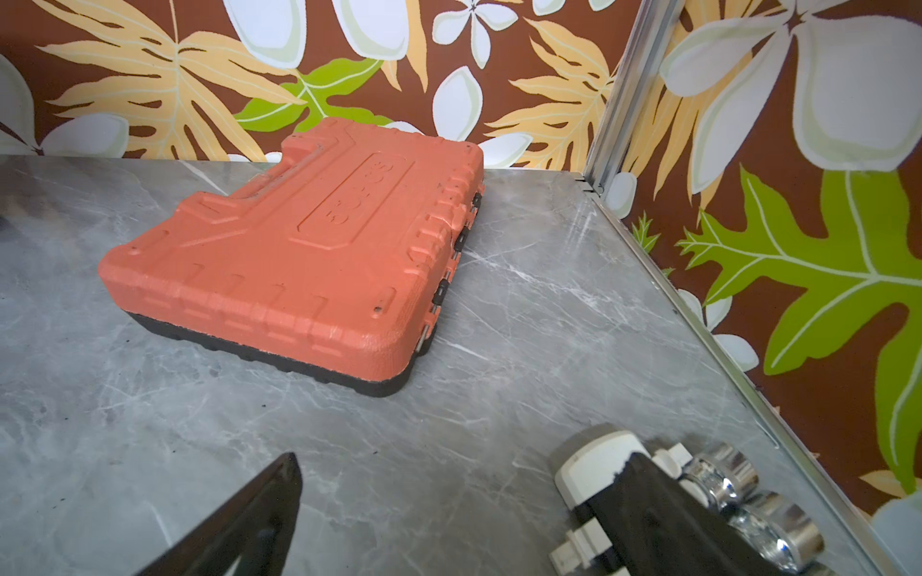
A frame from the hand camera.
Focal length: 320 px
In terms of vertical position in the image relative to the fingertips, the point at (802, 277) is further up.
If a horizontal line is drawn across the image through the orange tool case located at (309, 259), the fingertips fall below it.
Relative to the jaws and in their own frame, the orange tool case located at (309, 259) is 0.094 m left, 0.012 m up and 0.123 m forward.
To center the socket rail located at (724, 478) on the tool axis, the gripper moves 0.136 m right and 0.069 m down.
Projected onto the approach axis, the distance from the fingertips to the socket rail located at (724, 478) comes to 0.046 m.
